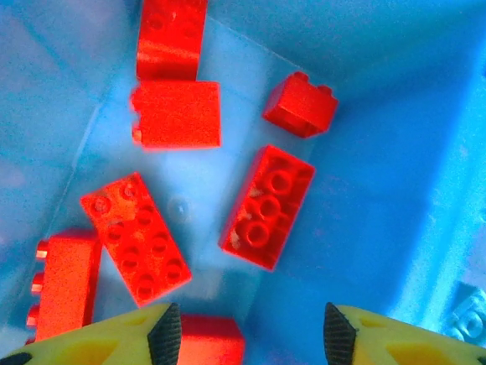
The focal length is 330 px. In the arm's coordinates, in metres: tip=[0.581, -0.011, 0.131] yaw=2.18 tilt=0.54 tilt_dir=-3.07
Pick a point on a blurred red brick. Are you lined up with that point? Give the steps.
Blurred red brick: pixel (208, 352)
Going straight down, the gripper lands at: (201, 255)
Error right in the picture ≈ -0.001 m
Error up in the picture ≈ -0.045 m
Picture right, in the arm's axes = (cos(yaw), sin(yaw)) = (cos(2.18), sin(2.18)) = (-0.572, 0.820)
Picture up, in the arm's axes = (-sin(yaw), cos(yaw)) = (-0.820, -0.572)
Move = error right · picture right + error up · picture up = -0.001 · (-0.572, 0.820) + (-0.045) · (-0.820, -0.572) = (0.037, 0.025) m
New position = tip + move = (0.581, -0.011) + (0.037, 0.025) = (0.618, 0.014) m
Length of the move = √(0.037² + 0.025²) = 0.045 m
Lined up (within 0.02 m)? 0.045 ≥ 0.02, so no
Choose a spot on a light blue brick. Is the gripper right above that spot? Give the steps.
Light blue brick: pixel (474, 315)
Going straight down, the gripper lands at: (201, 255)
Error right in the picture ≈ 0.157 m
Error up in the picture ≈ -0.035 m
Picture right, in the arm's axes = (cos(yaw), sin(yaw)) = (cos(2.18), sin(2.18)) = (-0.572, 0.820)
Picture up, in the arm's axes = (-sin(yaw), cos(yaw)) = (-0.820, -0.572)
Move = error right · picture right + error up · picture up = 0.157 · (-0.572, 0.820) + (-0.035) · (-0.820, -0.572) = (-0.061, 0.149) m
New position = tip + move = (0.581, -0.011) + (-0.061, 0.149) = (0.520, 0.138) m
Length of the move = √((-0.061)² + 0.149²) = 0.161 m
Lined up (within 0.02 m)? 0.161 ≥ 0.02, so no
